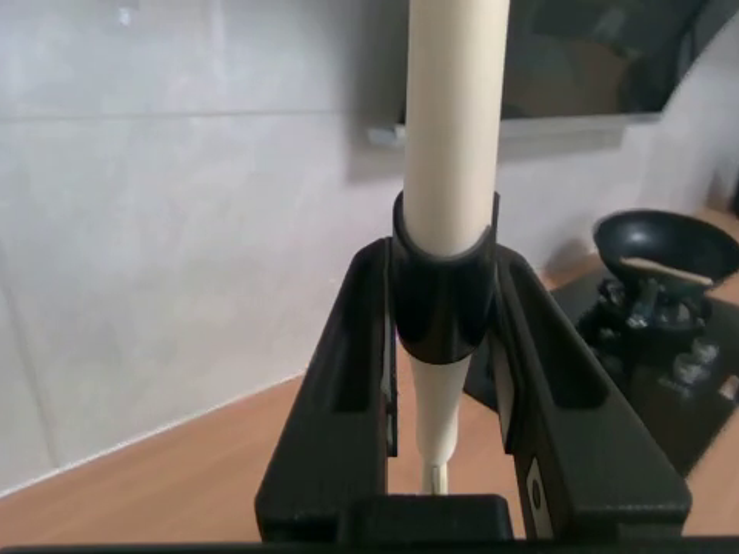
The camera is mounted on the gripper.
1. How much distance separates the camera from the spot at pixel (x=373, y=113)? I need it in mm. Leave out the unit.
733
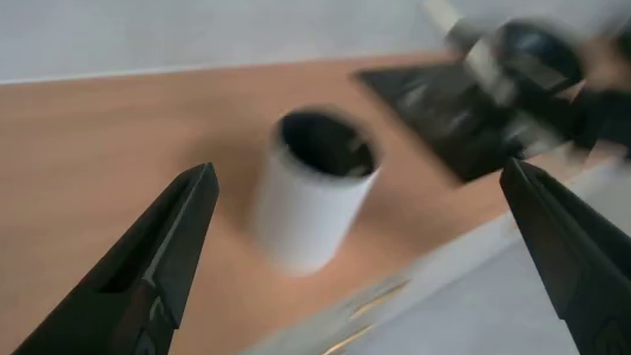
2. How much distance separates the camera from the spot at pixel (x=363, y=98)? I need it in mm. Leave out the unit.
989
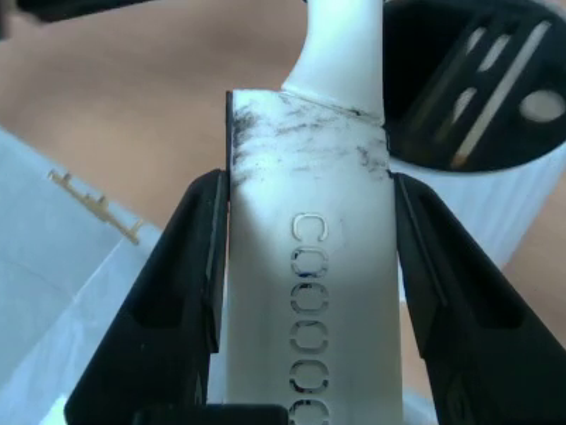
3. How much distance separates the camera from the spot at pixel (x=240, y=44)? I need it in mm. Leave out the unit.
641
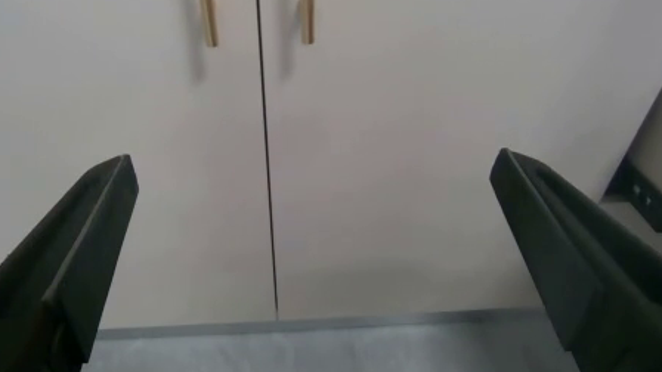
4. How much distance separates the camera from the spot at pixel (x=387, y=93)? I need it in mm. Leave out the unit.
485
